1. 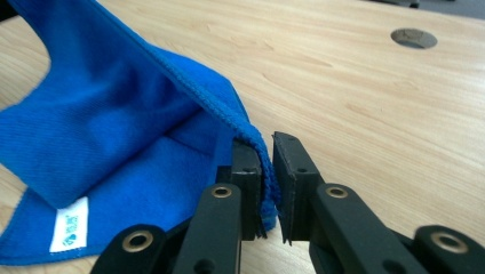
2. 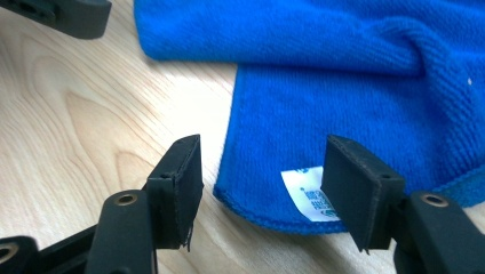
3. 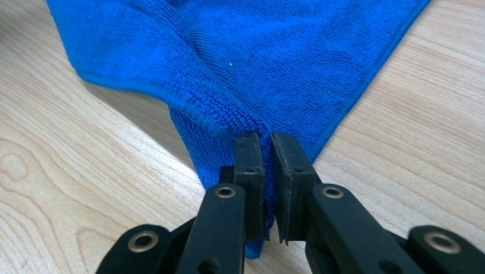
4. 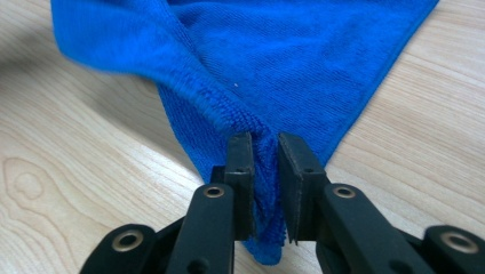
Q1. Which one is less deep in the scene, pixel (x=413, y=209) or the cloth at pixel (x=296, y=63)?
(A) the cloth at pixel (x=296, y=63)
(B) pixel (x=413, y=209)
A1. B

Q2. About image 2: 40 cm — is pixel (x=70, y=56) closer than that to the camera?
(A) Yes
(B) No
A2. A

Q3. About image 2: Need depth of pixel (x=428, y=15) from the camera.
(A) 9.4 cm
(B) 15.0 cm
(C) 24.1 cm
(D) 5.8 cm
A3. B

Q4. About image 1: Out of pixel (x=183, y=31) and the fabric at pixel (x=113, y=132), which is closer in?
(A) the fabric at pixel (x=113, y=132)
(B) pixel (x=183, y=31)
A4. A

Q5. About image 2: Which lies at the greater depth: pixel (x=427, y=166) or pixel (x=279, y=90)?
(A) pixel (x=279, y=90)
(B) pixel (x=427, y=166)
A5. A

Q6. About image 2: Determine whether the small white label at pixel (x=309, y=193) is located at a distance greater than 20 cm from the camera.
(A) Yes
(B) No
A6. B

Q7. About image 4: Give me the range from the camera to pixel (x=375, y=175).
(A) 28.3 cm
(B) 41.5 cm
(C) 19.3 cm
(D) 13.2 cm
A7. D

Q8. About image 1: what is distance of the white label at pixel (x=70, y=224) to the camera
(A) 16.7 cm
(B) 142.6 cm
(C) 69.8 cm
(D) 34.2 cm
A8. A

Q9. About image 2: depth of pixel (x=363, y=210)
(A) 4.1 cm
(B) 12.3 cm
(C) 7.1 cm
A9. C

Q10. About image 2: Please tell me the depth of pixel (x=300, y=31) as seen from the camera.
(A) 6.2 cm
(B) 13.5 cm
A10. B

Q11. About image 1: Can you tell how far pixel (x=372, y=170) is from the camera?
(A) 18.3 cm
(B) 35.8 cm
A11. A

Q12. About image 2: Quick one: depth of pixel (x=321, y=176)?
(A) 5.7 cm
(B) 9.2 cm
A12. B

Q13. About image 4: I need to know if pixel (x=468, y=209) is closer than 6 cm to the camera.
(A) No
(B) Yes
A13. A

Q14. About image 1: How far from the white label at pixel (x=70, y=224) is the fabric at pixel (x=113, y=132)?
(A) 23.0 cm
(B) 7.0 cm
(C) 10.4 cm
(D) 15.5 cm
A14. B

